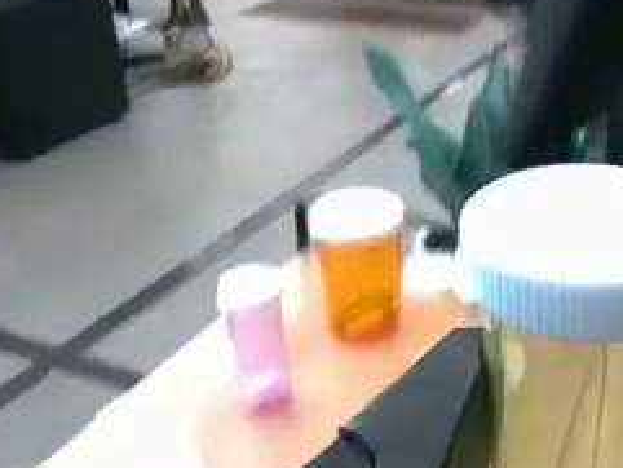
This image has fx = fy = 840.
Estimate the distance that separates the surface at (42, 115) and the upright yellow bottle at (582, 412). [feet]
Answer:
11.5 feet.
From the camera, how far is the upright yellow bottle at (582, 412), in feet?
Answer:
0.3 feet.
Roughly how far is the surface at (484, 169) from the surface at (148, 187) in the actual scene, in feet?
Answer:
8.8 feet.
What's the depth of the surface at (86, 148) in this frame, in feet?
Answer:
11.7 feet.
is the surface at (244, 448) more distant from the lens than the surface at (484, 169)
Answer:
No.
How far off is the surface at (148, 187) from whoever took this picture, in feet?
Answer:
10.5 feet.
